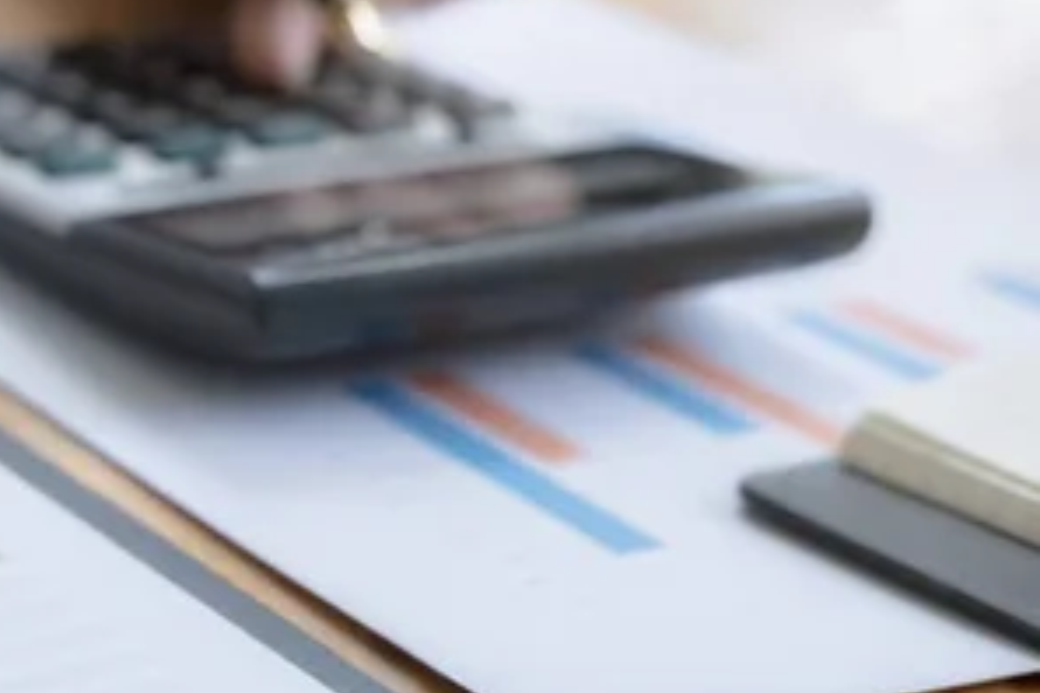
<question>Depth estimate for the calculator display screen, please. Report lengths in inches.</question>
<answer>29</answer>
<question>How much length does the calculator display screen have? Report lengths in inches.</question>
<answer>4</answer>
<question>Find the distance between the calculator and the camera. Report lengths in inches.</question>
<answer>30</answer>
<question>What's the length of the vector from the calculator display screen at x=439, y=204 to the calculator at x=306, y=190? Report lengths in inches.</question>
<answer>1</answer>
